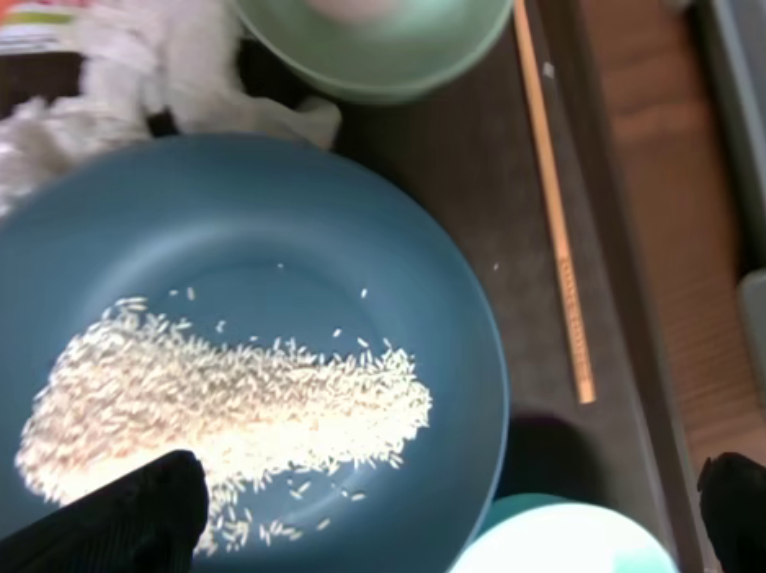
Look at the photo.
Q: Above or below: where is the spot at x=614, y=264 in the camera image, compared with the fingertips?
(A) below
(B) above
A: (B)
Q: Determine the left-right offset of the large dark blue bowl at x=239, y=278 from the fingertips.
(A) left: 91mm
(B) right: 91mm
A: (A)
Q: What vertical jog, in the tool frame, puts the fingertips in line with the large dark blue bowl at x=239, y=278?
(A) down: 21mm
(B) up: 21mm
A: (A)
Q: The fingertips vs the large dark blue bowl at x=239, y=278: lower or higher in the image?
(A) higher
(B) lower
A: (B)
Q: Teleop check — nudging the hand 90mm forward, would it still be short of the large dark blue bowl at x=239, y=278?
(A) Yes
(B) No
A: (A)
